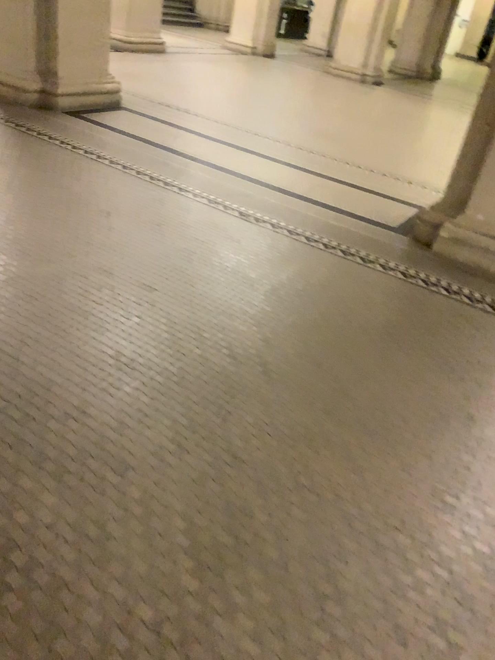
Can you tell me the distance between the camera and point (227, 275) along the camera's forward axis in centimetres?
269

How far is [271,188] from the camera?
3992 mm

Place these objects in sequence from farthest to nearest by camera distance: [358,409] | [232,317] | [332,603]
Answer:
[232,317], [358,409], [332,603]

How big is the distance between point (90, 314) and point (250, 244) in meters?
1.16

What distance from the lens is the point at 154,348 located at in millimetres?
2076

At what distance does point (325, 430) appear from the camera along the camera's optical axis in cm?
184

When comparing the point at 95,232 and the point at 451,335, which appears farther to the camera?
the point at 95,232

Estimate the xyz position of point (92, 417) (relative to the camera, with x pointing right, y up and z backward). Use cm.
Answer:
(-48, -29, -170)

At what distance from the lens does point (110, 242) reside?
2.78 meters

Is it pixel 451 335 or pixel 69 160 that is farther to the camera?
pixel 69 160

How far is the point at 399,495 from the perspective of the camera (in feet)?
5.41

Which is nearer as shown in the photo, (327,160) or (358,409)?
(358,409)

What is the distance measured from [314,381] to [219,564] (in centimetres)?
88

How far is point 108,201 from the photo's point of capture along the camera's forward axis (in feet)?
10.7

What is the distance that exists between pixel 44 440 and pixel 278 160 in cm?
367

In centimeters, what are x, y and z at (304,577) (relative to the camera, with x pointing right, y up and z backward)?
(14, -63, -135)

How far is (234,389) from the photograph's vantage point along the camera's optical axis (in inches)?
76.8

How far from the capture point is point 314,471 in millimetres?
1671

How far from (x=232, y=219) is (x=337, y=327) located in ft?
4.01

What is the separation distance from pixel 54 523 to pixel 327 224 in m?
2.67

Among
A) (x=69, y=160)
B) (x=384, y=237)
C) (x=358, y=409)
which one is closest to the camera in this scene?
(x=358, y=409)

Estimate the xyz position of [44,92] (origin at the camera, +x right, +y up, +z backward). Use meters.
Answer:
(-1.82, 2.07, -4.92)

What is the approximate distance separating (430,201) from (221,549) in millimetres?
3759
